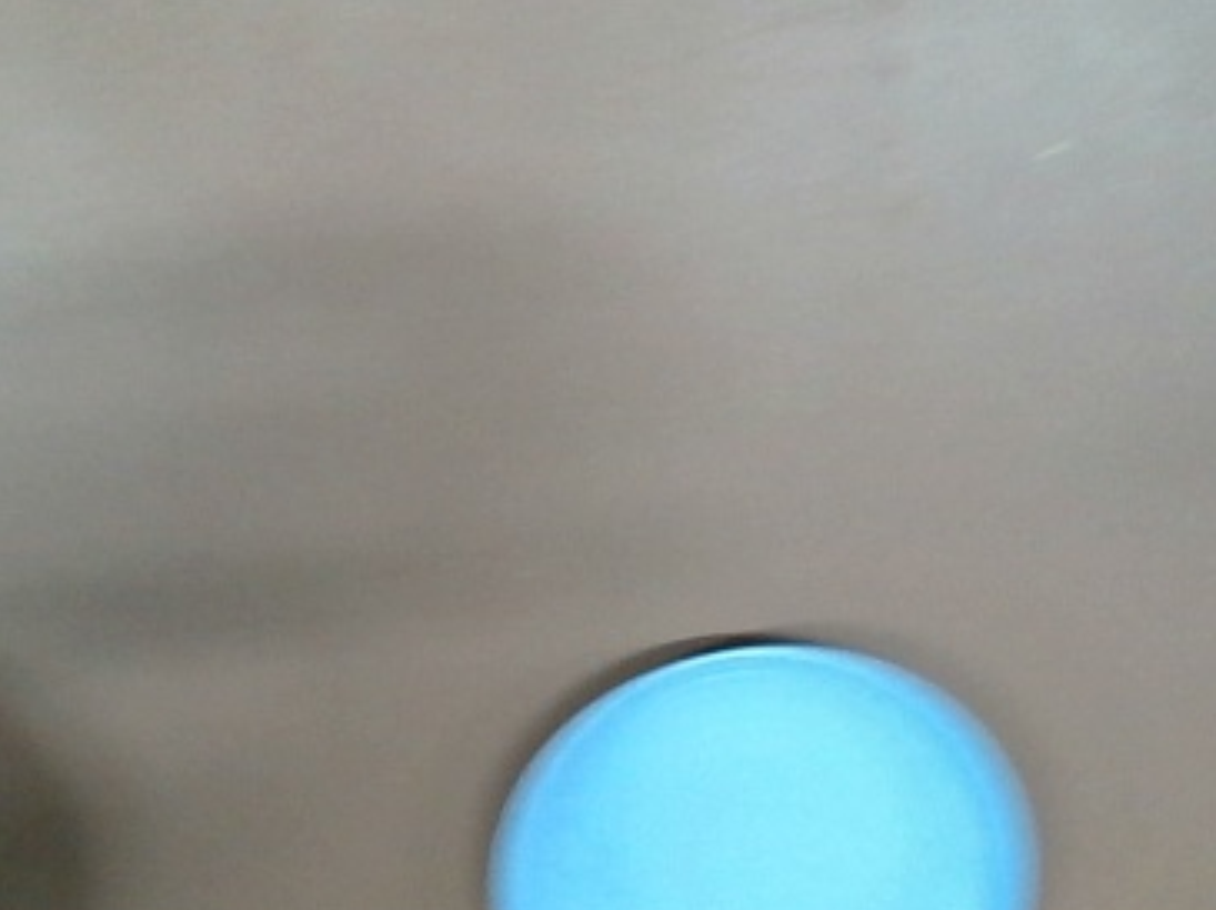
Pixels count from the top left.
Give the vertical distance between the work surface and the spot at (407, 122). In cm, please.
0.0 centimetres.
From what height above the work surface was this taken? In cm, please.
45.4 centimetres.
